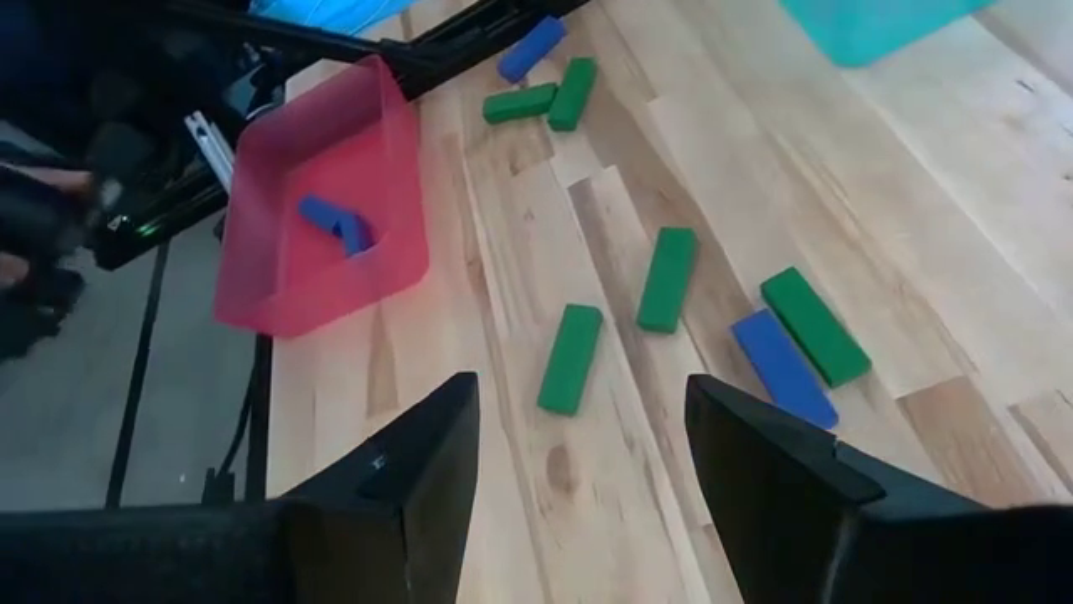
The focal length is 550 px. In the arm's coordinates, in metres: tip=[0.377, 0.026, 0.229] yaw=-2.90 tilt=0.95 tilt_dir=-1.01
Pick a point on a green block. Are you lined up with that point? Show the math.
Green block: pixel (840, 359)
Spot straight below the gripper: (742, 536)
Error right in the image: about 0.069 m
Error up in the image: about 0.087 m
Image right, in the arm's axes = (cos(yaw), sin(yaw)) = (cos(-2.90), sin(-2.90)) = (-0.971, -0.239)
Image up, in the arm's axes = (-sin(yaw), cos(yaw)) = (0.239, -0.971)
Move = error right * image right + error up * image up = 0.069 * (-0.971, -0.239) + 0.087 * (0.239, -0.971) = (-0.046, -0.101) m
Target = tip + move = (0.377, 0.026) + (-0.046, -0.101) = (0.331, -0.075) m
Length of the move = sqrt((-0.046)^2 + (-0.101)^2) = 0.111 m
Lined up (within 0.02 m)? 0.111 >= 0.02, so no
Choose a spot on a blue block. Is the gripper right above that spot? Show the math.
Blue block: pixel (780, 366)
Spot straight below the gripper: (742, 536)
Error right in the image: about 0.037 m
Error up in the image: about 0.088 m
Image right, in the arm's axes = (cos(yaw), sin(yaw)) = (cos(-2.90), sin(-2.90)) = (-0.971, -0.239)
Image up, in the arm's axes = (-sin(yaw), cos(yaw)) = (0.239, -0.971)
Move = error right * image right + error up * image up = 0.037 * (-0.971, -0.239) + 0.088 * (0.239, -0.971) = (-0.015, -0.094) m
Target = tip + move = (0.377, 0.026) + (-0.015, -0.094) = (0.362, -0.068) m
Length of the move = sqrt((-0.015)^2 + (-0.094)^2) = 0.095 m
Lined up (within 0.02 m)? 0.095 >= 0.02, so no
